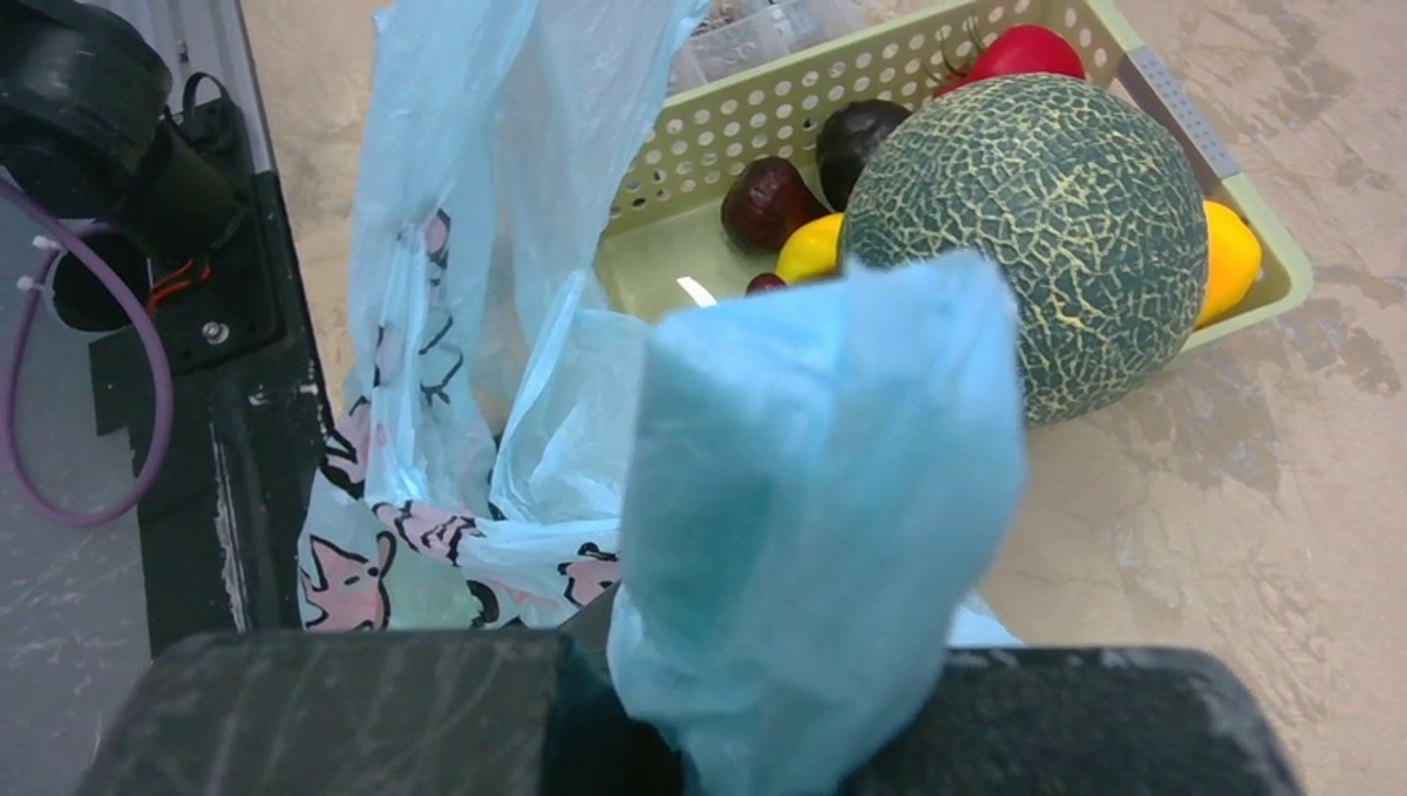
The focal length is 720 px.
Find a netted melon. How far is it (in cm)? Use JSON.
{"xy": [1027, 173], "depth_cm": 19.9}
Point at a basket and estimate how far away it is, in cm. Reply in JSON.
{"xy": [671, 266], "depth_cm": 41.7}
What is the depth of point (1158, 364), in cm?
21.9
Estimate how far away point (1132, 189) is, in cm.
19.8
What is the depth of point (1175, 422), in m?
0.363
